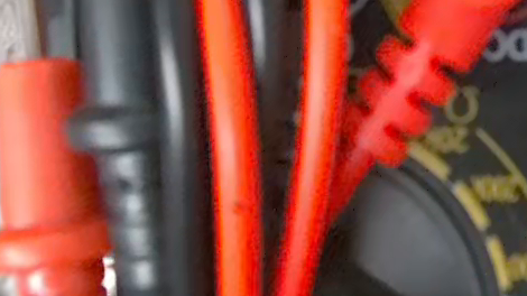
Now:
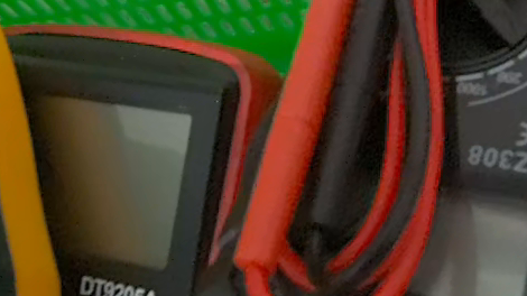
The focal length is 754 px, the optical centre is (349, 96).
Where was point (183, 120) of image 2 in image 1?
out of view
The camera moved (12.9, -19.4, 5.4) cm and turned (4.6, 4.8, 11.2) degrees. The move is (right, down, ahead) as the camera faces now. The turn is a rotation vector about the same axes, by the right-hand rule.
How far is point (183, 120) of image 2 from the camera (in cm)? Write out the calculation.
Same point in image 1: out of view, so can't triangulate
Estimated depth ≈ 18.2 cm
